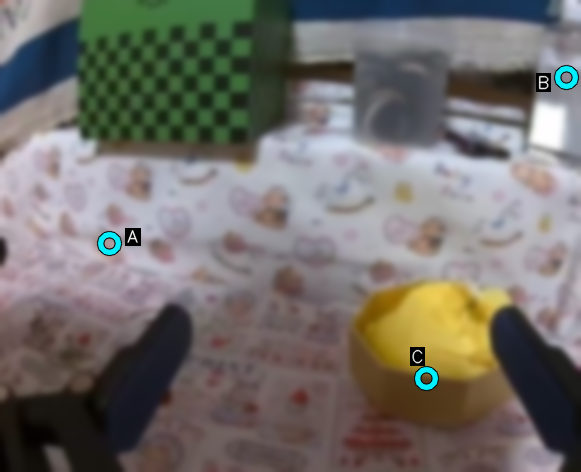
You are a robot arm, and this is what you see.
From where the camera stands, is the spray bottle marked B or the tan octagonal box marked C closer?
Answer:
The tan octagonal box.
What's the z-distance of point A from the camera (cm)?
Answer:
About 35.4 cm.
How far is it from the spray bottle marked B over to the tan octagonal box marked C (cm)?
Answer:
About 30.1 cm.
